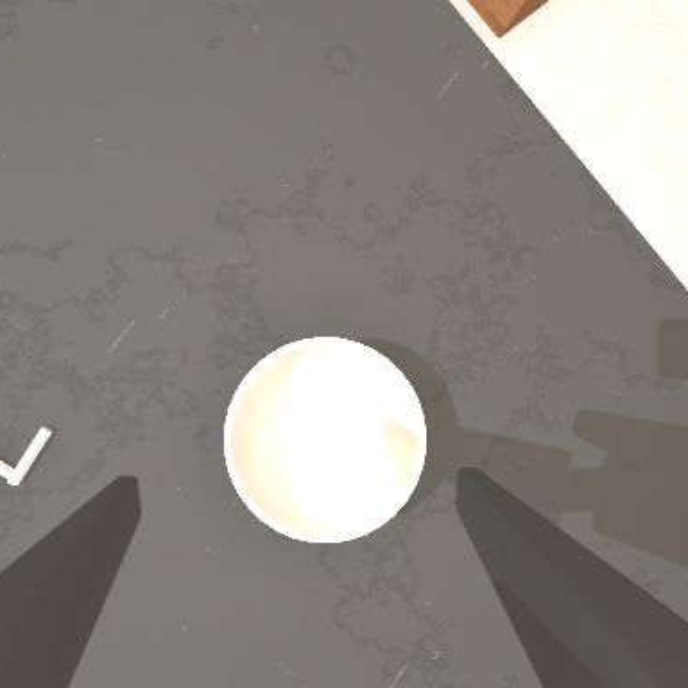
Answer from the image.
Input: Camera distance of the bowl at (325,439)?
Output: ~9.1 inches.
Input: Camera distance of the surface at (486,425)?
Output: ~9.5 inches.
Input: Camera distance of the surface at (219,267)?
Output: ~9.4 inches.
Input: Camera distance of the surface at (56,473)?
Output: ~9.0 inches.
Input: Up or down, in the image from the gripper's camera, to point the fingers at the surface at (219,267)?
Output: Up.
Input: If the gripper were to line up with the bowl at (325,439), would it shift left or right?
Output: Right.
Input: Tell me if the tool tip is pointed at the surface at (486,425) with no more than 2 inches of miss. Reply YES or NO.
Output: NO.
